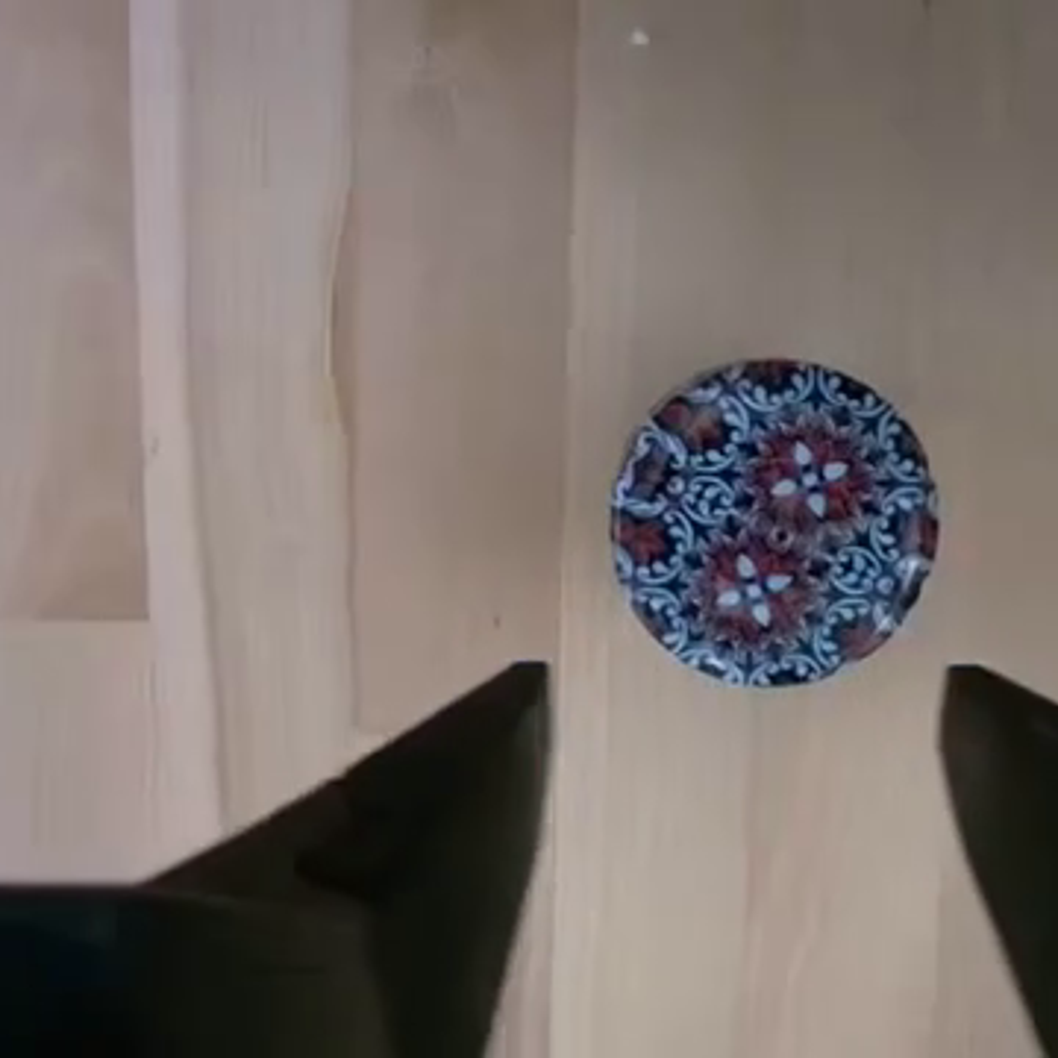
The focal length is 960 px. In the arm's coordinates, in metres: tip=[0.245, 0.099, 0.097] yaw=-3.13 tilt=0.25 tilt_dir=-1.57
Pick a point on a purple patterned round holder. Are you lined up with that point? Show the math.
Purple patterned round holder: pixel (777, 527)
Spot straight below the gripper: (710, 605)
Error right in the image ≈ 0.012 m
Error up in the image ≈ 0.015 m
Image right, in the arm's axes = (cos(yaw), sin(yaw)) = (cos(-3.13), sin(-3.13)) = (-1.000, -0.012)
Image up, in the arm's axes = (-sin(yaw), cos(yaw)) = (0.012, -1.000)
Move = error right × image right + error up × image up = 0.012 × (-1.000, -0.012) + 0.015 × (0.012, -1.000) = (-0.012, -0.015) m
Goal = tip + move = (0.245, 0.099) + (-0.012, -0.015) = (0.233, 0.084) m
Length of the move = √((-0.012)² + (-0.015)²) = 0.019 m
Lined up (within 0.02 m)? 0.019 < 0.02, so yes
